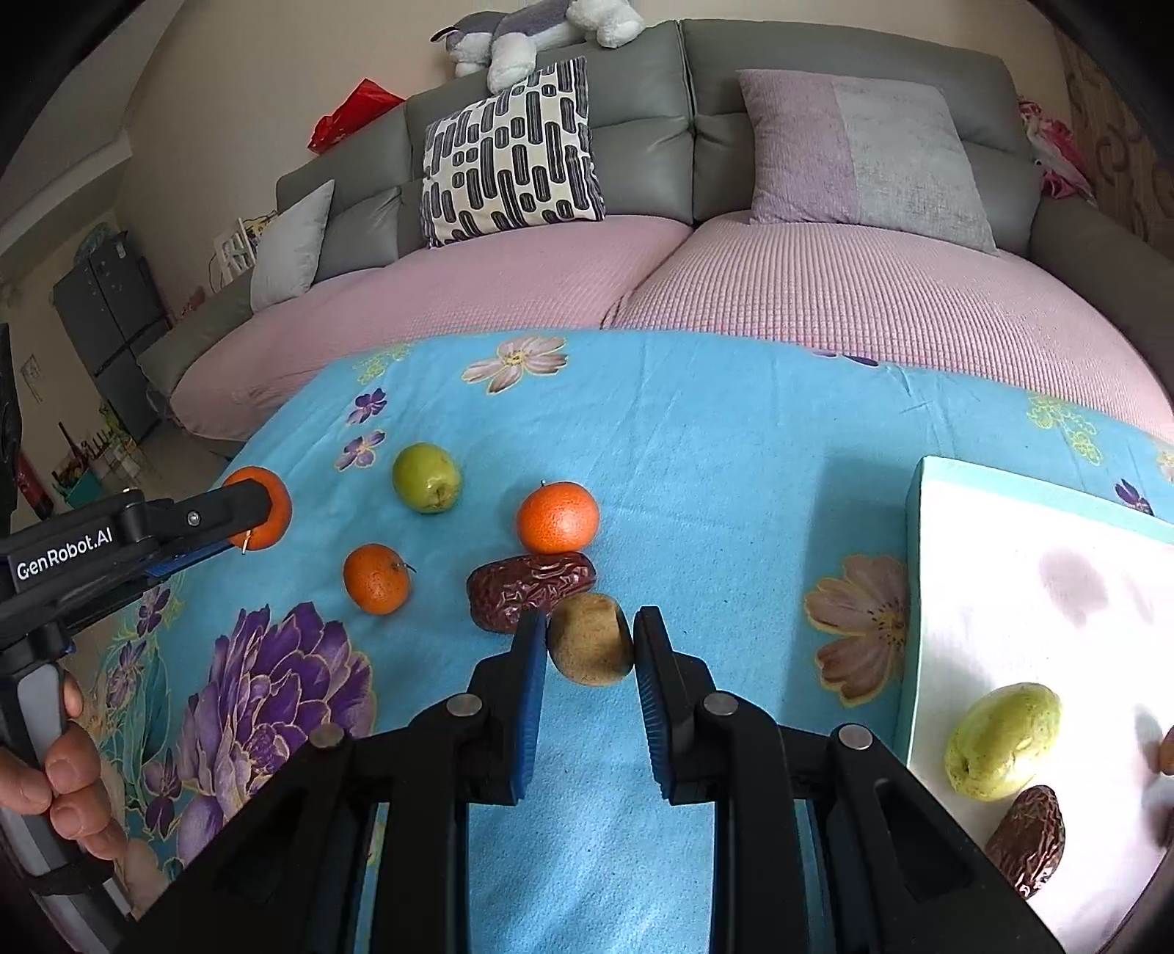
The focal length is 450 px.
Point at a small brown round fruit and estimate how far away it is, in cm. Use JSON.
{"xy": [591, 638], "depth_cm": 10.9}
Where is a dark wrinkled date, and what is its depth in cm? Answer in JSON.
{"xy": [530, 591], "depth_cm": 17.8}
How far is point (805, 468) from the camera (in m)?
0.210
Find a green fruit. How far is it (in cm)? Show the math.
Location: (425, 477)
Edge pixels: (427, 442), (427, 514)
Apparent size = 514 - 442 = 72 px
Actual size ≈ 4.1 cm
Distance = focal length · actual size / apparent size = 450 · 4.1 / 72 = 25.6 cm
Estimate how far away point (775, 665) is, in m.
0.151
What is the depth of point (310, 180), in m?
1.023
